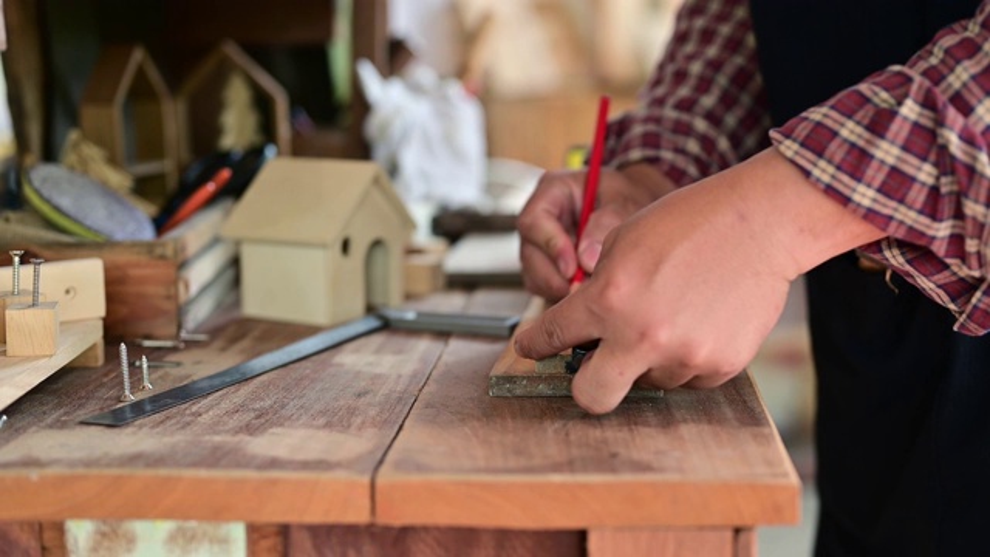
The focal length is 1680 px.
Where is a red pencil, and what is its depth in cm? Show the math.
Location: (591, 181)
Opposite edges: (574, 285), (605, 95)
Apparent size = √((605 - 574)² + (285 - 95)²) = 193 px
Physical size ≈ 13.6 cm
Distance = focal length × physical size / apparent size = 1680 × 13.6 / 193 = 118.4 cm
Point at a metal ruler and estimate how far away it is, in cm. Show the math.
Location: (307, 350)
Opposite edges: (81, 421), (517, 316)
Apparent size = √((517 - 81)² + (421 - 316)²) = 448 px
Physical size ≈ 29.5 cm
Distance = focal length × physical size / apparent size = 1680 × 29.5 / 448 = 110.6 cm
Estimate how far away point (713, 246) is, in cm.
91.3
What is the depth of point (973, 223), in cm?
90.0
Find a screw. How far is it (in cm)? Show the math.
Location: (126, 375)
Opposite edges: (122, 342), (127, 401)
Apparent size = √((127 - 122)² + (401 - 342)²) = 59 px
Physical size ≈ 3.5 cm
Distance = focal length × physical size / apparent size = 1680 × 3.5 / 59 = 99.7 cm
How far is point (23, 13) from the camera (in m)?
1.328
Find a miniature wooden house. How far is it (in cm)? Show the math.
Location: (319, 240)
Opposite edges: (240, 262), (410, 217)
Apparent size = √((410 - 240)² + (262 - 217)²) = 176 px
Physical size ≈ 12.7 cm
Distance = focal length × physical size / apparent size = 1680 × 12.7 / 176 = 121.2 cm
